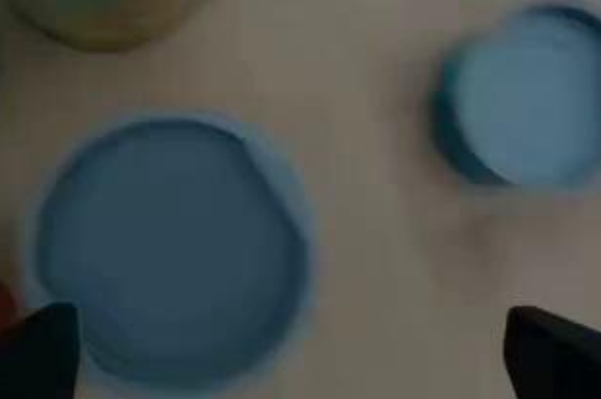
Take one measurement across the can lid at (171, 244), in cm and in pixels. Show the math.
True span ≈ 6.4 cm
Endpoints: (70, 155), (280, 341)
Span in the image = √((280 - 70)² + (341 - 155)²) = 281 px
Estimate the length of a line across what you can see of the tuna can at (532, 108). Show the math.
True span ≈ 6.1 cm
Endpoints: (532, 4), (532, 186)
Span in the image = 186 - 4 = 182 px
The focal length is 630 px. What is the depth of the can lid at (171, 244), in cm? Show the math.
Distance from the camera = focal length × true span / span in the image = 630 × 6.4 / 281 = 14.3 cm
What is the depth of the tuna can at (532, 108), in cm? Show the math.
Distance from the camera = focal length × true span / span in the image = 630 × 6.1 / 182 = 21.1 cm
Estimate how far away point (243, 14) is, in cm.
18.9
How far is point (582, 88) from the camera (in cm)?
21.5
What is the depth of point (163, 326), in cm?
14.8
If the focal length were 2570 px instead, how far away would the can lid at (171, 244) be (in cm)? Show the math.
Distance from the camera = focal length × true span / span in the image = 2570 × 6.4 / 281 = 58.5 cm
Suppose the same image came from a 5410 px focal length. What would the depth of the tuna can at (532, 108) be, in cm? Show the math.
Distance from the camera = focal length × true span / span in the image = 5410 × 6.1 / 182 = 181.3 cm
